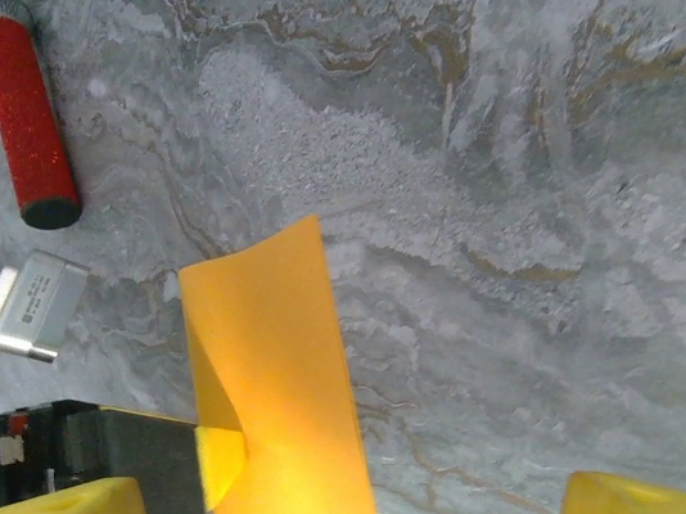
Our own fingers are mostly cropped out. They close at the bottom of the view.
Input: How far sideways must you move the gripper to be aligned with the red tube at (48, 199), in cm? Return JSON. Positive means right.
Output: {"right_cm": -21.4}
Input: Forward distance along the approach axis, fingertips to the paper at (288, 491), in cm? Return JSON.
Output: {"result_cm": 10.1}
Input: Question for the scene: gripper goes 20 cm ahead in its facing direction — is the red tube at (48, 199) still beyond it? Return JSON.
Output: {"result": true}
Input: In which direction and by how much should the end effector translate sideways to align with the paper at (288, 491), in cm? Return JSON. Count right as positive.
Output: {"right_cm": -2.8}
